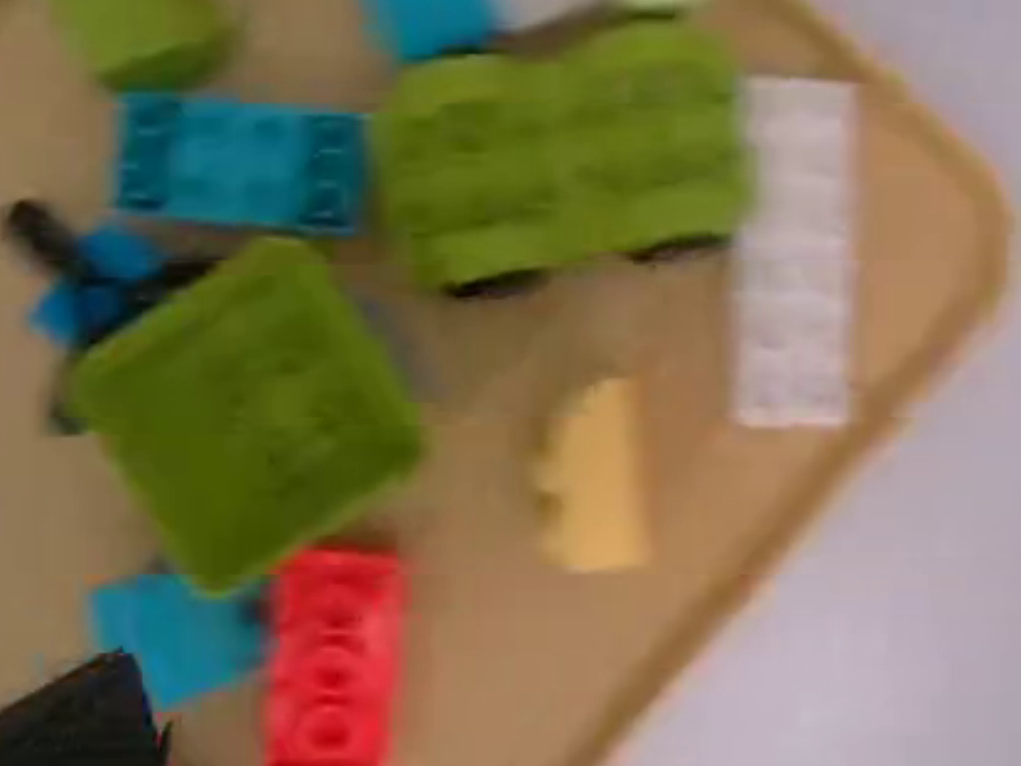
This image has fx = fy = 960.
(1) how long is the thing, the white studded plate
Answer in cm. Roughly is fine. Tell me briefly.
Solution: It's about 10 cm long.
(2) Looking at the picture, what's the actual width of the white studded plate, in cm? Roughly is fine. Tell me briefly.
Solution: 3 cm wide.
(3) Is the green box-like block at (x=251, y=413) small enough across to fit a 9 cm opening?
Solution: yes
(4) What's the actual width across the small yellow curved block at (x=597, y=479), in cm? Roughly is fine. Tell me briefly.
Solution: My estimate is 3 cm.
